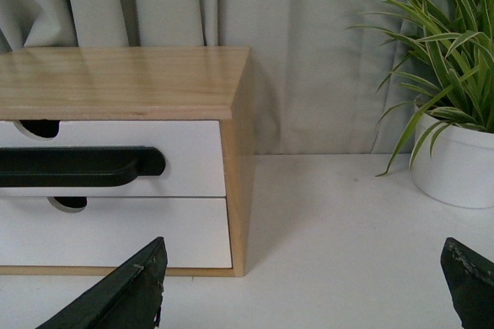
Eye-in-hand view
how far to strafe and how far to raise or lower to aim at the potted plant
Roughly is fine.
0.19 m to the right and 0.02 m up, then it's aligned.
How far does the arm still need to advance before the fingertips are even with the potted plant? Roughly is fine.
That'd be 0.27 m.
